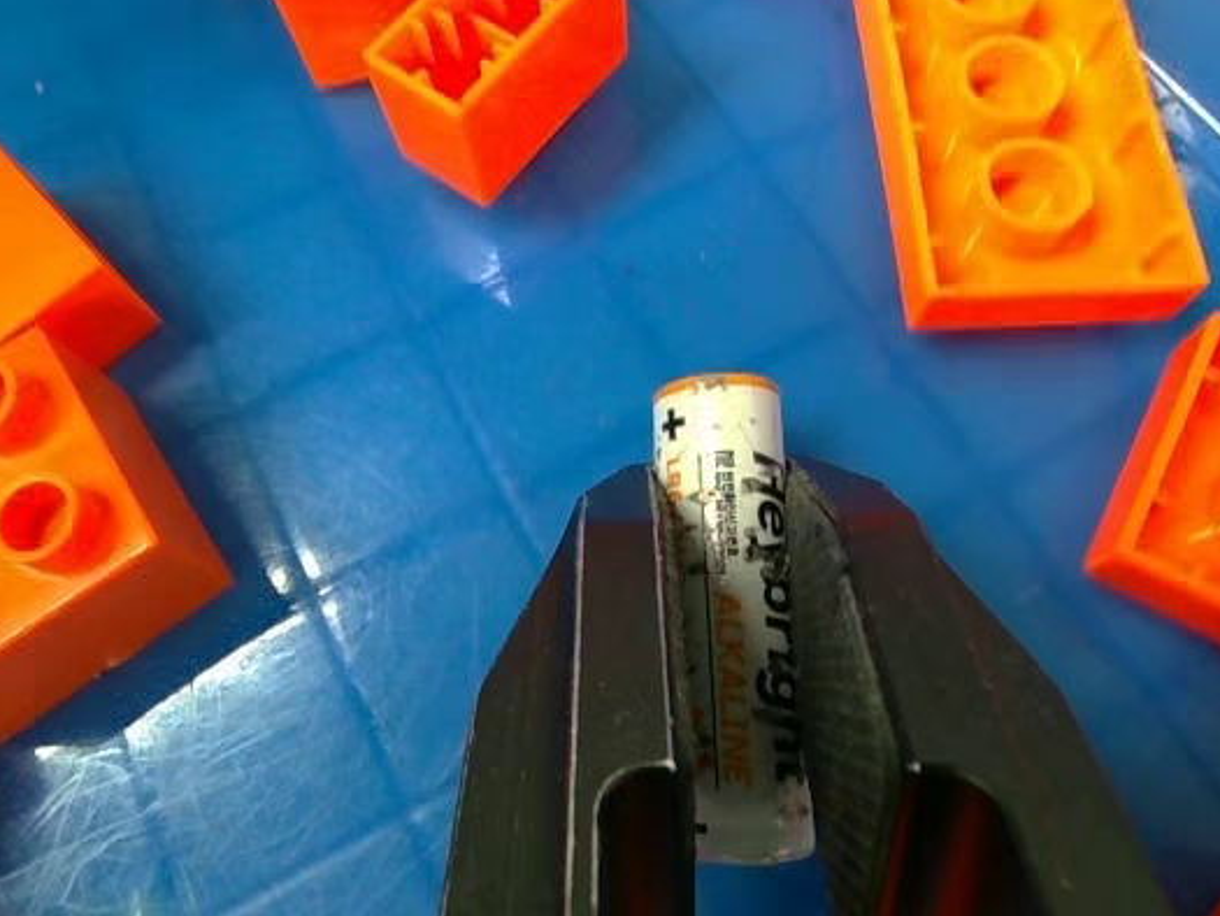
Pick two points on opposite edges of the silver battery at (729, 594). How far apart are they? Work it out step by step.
Real span ≈ 4.8 cm
Edge pixels: (713, 374), (750, 863)
Span in pixels = √((750 - 713)² + (863 - 374)²) = 490 px
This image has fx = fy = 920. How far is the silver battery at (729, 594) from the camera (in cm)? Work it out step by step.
Distance = focal length · real span / span in pixels = 920 · 4.8 / 490 = 9.0 cm
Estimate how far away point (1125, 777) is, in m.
0.10
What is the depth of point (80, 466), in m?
0.10
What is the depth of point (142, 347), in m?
0.12
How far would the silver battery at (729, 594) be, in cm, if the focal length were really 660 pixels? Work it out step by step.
Distance = focal length · real span / span in pixels = 660 · 4.8 / 490 = 6.5 cm
